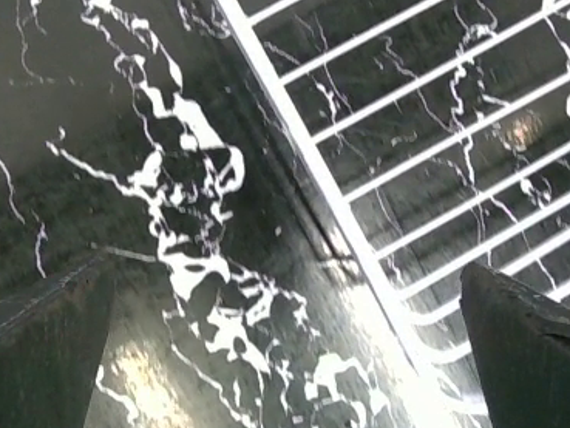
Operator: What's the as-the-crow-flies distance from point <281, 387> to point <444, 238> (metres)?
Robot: about 0.108 m
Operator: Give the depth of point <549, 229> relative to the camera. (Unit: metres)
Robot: about 0.304 m
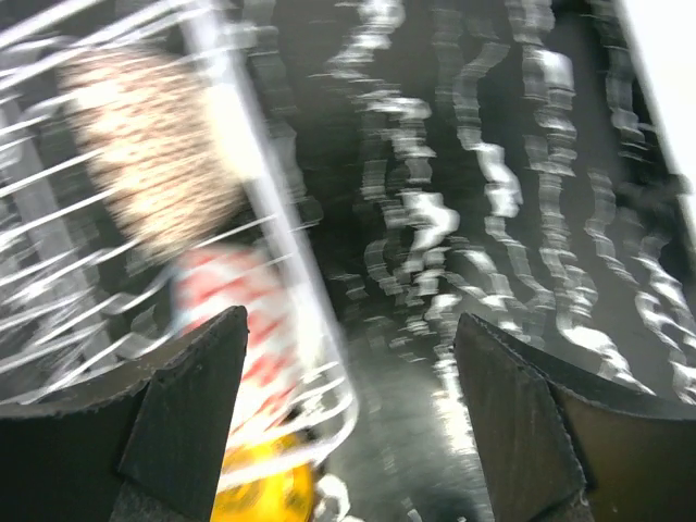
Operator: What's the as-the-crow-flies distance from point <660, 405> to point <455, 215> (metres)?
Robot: about 0.242 m
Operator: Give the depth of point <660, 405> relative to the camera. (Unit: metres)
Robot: about 0.069 m
